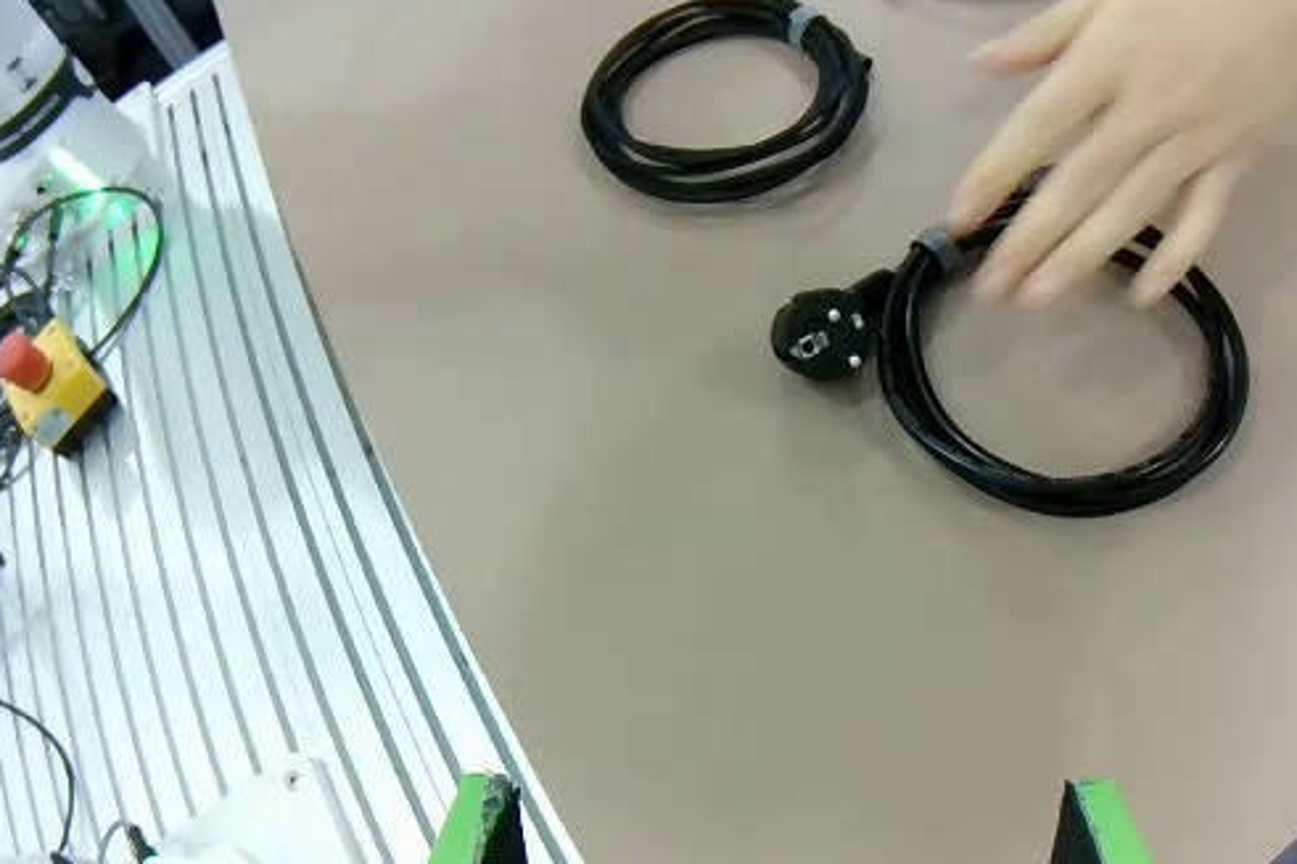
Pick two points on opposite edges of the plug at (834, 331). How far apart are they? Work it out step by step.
Actual span ~ 4.2 cm
Edges: (775, 348), (874, 321)
Apparent span = sqrt((874 - 775)**2 + (348 - 321)**2) = 103 px
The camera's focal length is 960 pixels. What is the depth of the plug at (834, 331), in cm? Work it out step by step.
Depth = focal length * actual span / apparent span = 960 * 4.2 / 103 = 39.1 cm
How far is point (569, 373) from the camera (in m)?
0.412
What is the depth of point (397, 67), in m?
0.530
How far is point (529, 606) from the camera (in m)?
0.371
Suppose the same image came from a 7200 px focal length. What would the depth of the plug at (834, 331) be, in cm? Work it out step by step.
Depth = focal length * actual span / apparent span = 7200 * 4.2 / 103 = 293.6 cm
